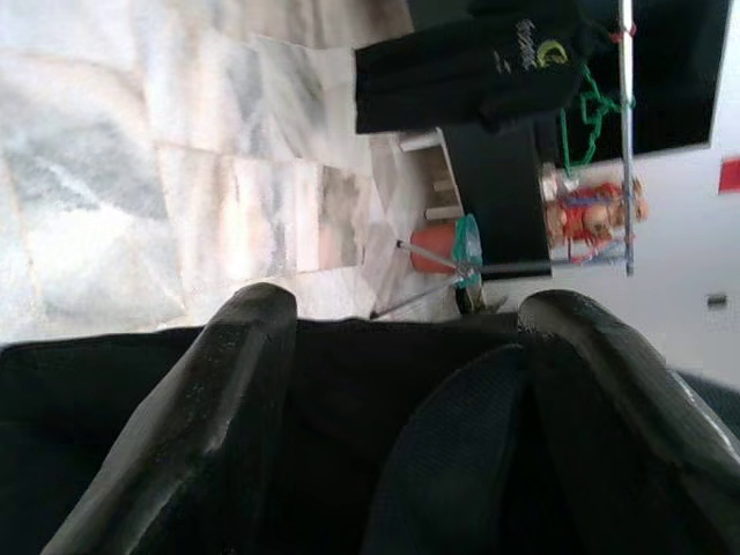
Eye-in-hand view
**Which is nearest the camera out of the surface at 120,204 and the surface at 517,390?**
the surface at 517,390

**Tell me which of the surface at 507,57 and the surface at 88,275 is more distant from the lens.**
the surface at 507,57

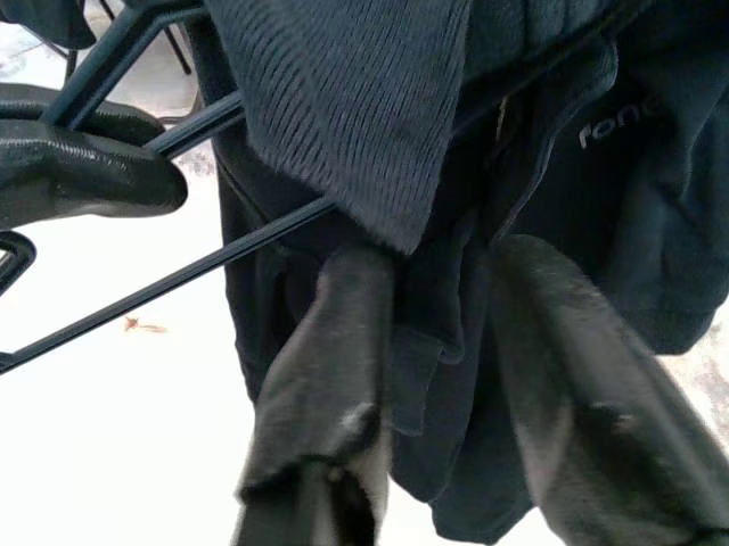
**Which is nearest the camera out of the surface at 42,196 and the surface at 403,238?**
the surface at 403,238

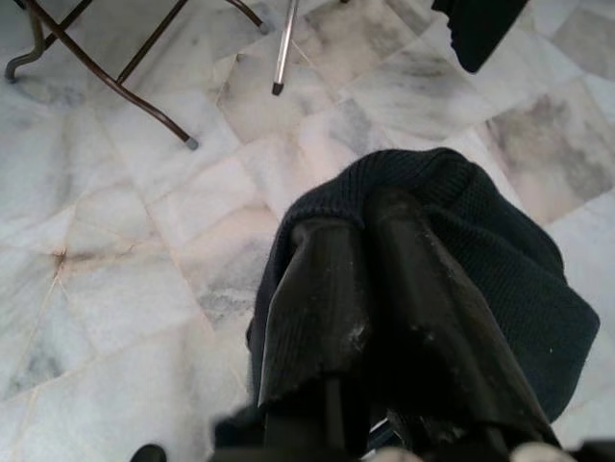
**Which is nearest the camera out of the surface at 267,178 and the cloth at 460,220?**
the cloth at 460,220

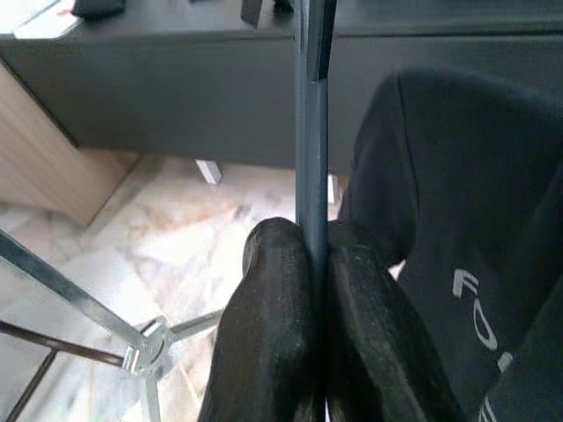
**Which is nearest the camera out of the surface at 120,95 and the surface at 200,227?**
the surface at 120,95

